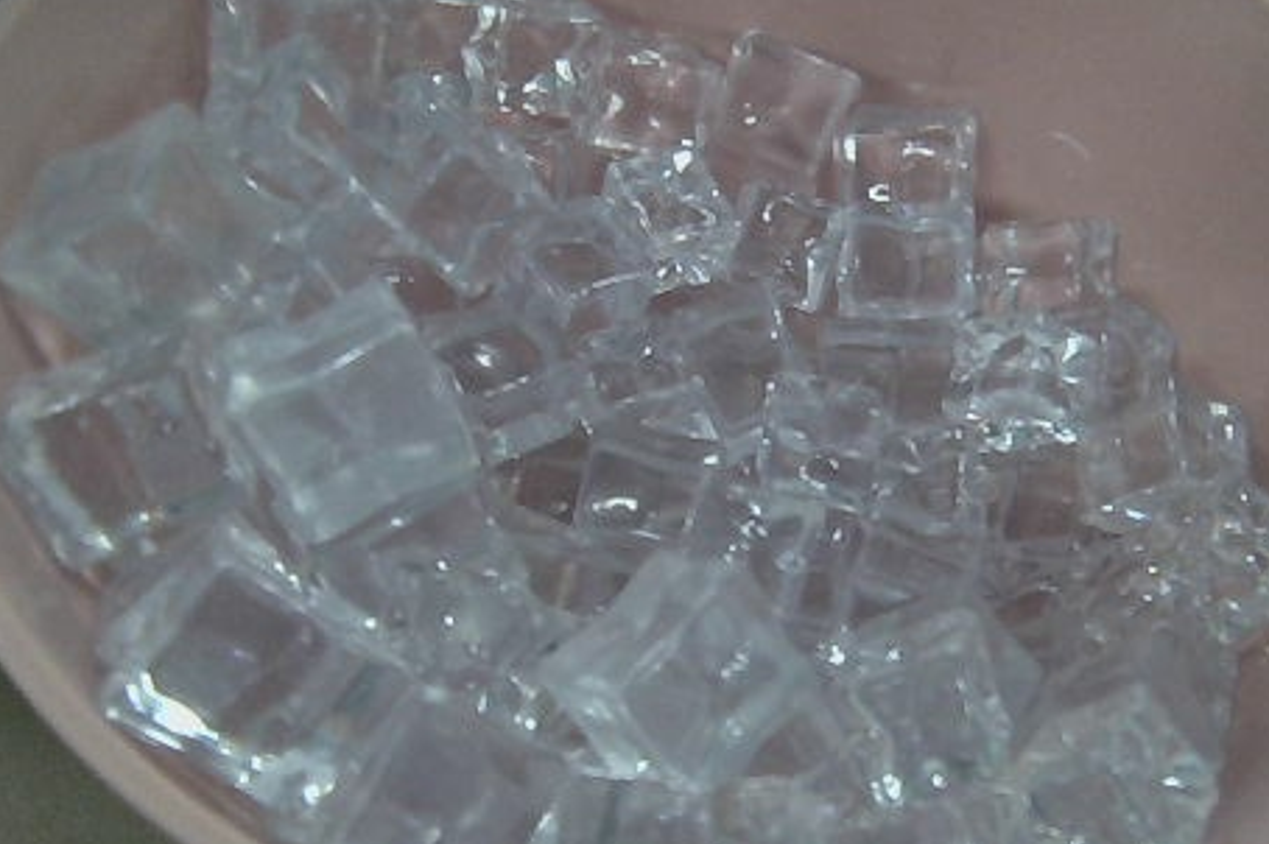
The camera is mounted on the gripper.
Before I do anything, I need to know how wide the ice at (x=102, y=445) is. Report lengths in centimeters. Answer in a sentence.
Edge to edge, the ice at (x=102, y=445) spans 2.3 cm.
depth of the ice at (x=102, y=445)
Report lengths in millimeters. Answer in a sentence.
The distance from the camera to the ice at (x=102, y=445) is 153 mm.
